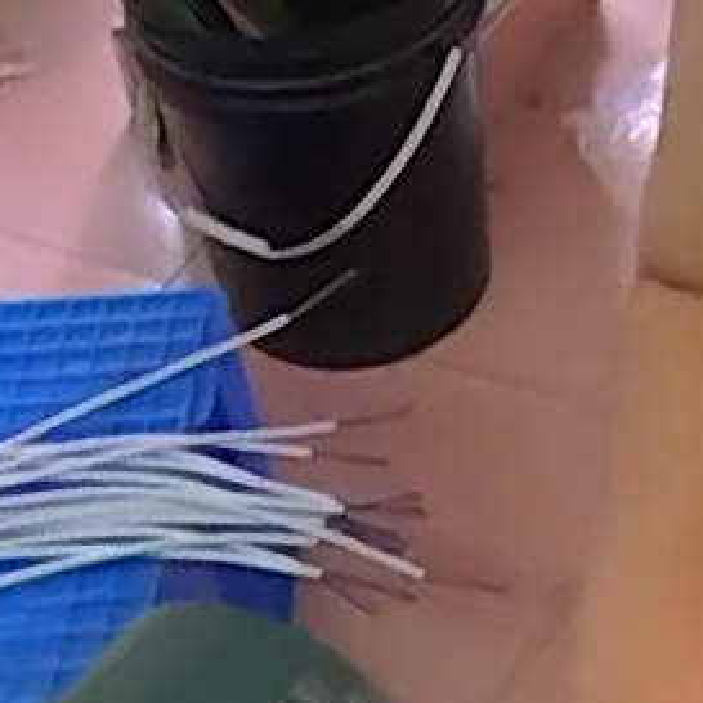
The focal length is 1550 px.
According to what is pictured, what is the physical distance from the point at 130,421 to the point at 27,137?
0.921 meters

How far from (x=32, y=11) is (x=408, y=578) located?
1.238 metres

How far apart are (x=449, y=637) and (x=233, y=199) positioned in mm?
415

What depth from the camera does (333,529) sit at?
0.936 meters

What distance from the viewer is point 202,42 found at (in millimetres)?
1197

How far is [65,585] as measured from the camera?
3.015ft

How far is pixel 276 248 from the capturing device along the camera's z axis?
4.264ft

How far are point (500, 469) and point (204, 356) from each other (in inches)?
28.52

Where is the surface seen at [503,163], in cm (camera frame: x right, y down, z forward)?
(16.7, -20.7, 169.1)

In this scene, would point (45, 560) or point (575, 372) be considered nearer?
point (45, 560)

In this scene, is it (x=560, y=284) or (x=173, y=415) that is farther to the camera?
(x=560, y=284)

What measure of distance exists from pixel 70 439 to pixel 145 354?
9.1 cm

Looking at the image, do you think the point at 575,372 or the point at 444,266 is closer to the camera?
the point at 444,266

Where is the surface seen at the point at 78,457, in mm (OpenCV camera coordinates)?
(-171, 66, 977)

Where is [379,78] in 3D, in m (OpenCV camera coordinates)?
(0.022, -0.213, 1.199)

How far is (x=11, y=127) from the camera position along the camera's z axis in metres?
1.840

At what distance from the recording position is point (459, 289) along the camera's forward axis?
57.23 inches

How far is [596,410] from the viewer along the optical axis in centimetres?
175.8

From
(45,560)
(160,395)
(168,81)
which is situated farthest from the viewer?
(168,81)

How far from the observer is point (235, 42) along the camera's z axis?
1.212m

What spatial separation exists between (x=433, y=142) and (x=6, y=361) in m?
0.406

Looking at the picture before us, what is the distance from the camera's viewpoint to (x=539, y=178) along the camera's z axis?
1721 millimetres

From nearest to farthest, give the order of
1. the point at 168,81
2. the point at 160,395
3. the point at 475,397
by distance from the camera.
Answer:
the point at 160,395 → the point at 168,81 → the point at 475,397
